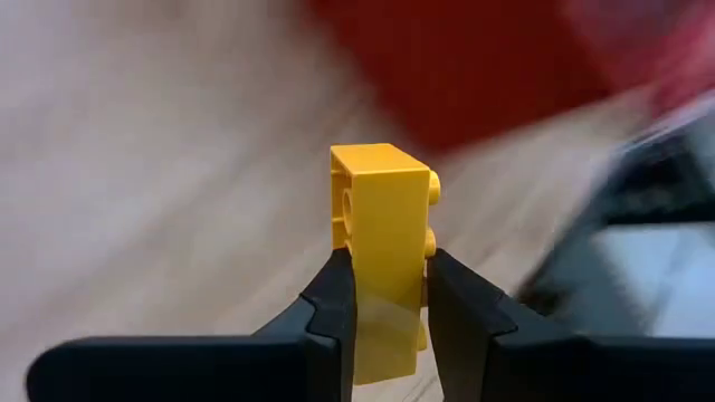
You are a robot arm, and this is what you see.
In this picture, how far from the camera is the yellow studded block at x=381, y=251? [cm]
around 10 centimetres
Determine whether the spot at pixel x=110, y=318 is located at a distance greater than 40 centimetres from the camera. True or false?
false
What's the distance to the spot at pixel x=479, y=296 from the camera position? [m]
around 0.07 metres
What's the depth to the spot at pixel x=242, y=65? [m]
around 0.27 metres
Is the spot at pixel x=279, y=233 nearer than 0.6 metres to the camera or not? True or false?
true
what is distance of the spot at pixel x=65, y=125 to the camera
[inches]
around 8 inches
